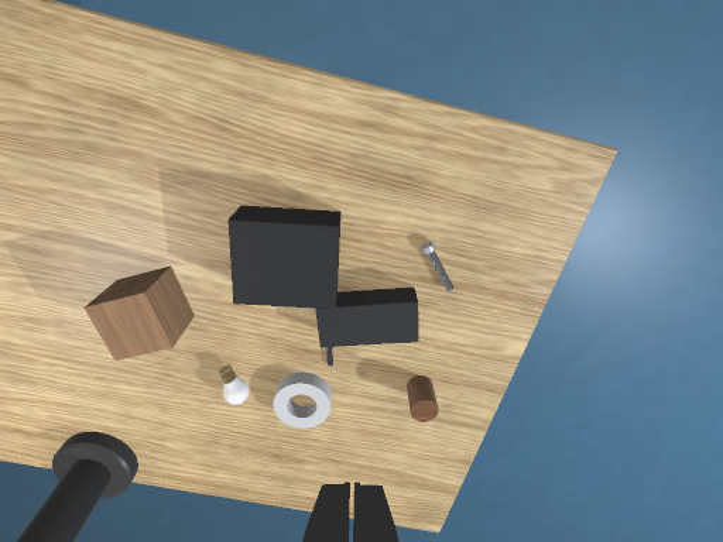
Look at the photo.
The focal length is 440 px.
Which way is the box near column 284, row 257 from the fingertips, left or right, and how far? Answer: left 6.3 centimetres
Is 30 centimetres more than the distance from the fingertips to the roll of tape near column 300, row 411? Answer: no
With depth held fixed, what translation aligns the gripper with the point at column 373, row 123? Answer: right 1.3 centimetres / up 4.5 centimetres
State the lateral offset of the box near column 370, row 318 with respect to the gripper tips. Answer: right 1.1 centimetres
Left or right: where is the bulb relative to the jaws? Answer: left
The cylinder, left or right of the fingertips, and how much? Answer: right 6.4 centimetres
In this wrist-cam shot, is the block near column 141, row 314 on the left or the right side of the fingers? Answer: left
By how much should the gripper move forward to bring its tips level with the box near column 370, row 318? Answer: 28.1 centimetres
